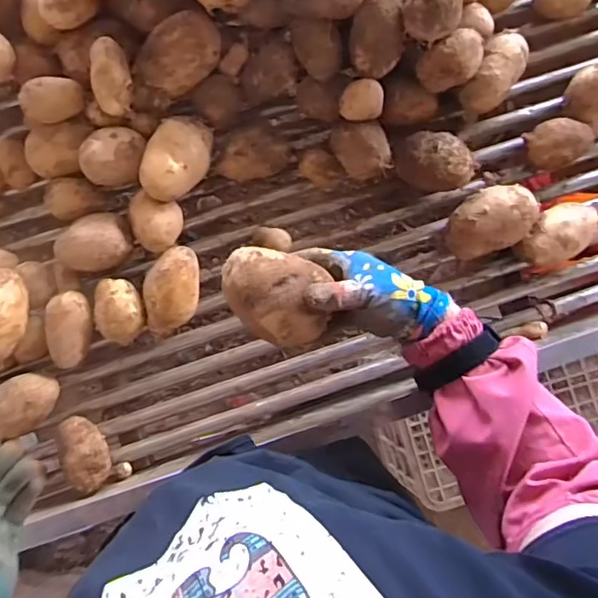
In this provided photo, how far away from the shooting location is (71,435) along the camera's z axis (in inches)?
22.52

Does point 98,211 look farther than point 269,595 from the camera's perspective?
Yes

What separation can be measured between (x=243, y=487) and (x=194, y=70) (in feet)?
1.412

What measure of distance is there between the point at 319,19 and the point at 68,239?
1.161 feet

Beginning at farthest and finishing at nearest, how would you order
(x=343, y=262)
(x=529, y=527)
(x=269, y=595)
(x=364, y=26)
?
(x=364, y=26)
(x=343, y=262)
(x=529, y=527)
(x=269, y=595)

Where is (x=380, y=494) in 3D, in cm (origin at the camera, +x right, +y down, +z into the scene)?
(7.2, 17.3, 48.6)

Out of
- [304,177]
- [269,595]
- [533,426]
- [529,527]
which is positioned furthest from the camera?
[304,177]

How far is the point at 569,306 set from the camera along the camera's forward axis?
658 millimetres

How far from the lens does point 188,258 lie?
0.592m

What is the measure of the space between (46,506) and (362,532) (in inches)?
16.12

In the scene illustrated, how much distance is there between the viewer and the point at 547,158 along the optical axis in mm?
649

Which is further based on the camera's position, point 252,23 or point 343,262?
point 252,23

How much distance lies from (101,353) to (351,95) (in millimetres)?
412

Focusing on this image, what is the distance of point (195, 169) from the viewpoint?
1.967 ft

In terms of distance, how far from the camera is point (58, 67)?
1.946 feet

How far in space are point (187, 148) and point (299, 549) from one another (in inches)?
16.67

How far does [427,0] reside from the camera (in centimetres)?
54.2

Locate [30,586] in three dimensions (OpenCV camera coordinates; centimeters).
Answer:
(-55.4, 59.2, 110.7)

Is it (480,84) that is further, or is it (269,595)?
(480,84)

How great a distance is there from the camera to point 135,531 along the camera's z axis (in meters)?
0.437

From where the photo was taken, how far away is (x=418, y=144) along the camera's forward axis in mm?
622

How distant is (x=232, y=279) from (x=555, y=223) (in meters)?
0.384

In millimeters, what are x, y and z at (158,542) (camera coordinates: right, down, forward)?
(-105, 182, 405)
